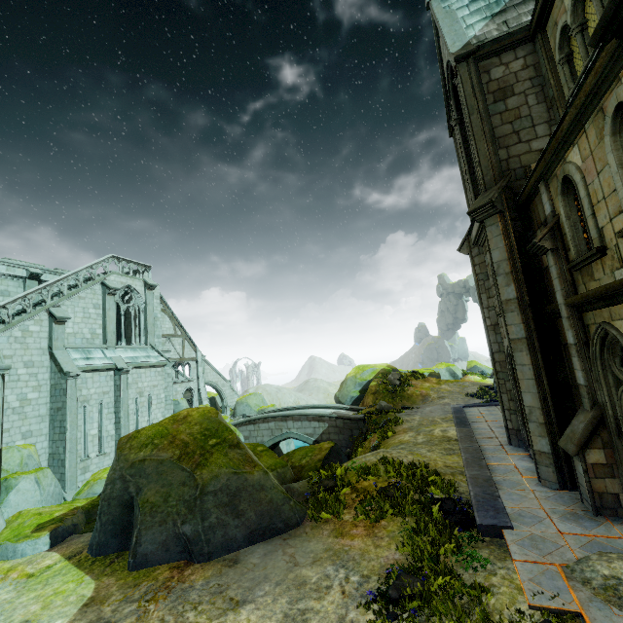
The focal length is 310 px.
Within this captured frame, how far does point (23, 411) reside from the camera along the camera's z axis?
16.3m

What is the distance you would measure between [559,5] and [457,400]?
70.3 feet

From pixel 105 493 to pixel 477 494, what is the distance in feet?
34.8

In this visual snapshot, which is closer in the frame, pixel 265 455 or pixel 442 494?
pixel 442 494

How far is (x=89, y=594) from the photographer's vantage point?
7.10m

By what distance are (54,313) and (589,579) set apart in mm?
23463

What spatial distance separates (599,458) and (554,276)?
436 cm

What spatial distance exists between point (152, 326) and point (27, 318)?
25.8ft

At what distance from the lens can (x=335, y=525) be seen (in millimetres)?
8602

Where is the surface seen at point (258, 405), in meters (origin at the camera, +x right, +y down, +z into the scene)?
(-5.32, 9.42, 31.25)

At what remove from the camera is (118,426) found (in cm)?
1939

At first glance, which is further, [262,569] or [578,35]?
[578,35]

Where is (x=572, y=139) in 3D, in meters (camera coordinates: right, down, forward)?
(5.49, -3.61, 6.54)

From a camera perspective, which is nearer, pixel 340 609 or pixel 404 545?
pixel 340 609

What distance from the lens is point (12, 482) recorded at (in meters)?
11.7

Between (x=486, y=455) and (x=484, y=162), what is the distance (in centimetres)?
1053

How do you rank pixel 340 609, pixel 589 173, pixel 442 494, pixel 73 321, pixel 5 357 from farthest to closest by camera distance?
1. pixel 73 321
2. pixel 5 357
3. pixel 442 494
4. pixel 589 173
5. pixel 340 609

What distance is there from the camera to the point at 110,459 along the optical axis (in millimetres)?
18953

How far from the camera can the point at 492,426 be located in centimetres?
1538

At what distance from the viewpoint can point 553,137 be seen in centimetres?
693

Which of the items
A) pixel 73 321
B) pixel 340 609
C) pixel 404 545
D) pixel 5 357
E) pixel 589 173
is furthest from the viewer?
pixel 73 321

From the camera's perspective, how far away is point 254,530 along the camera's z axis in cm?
849

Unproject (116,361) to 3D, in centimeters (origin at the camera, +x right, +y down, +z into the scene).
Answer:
(-1263, 324, 2016)
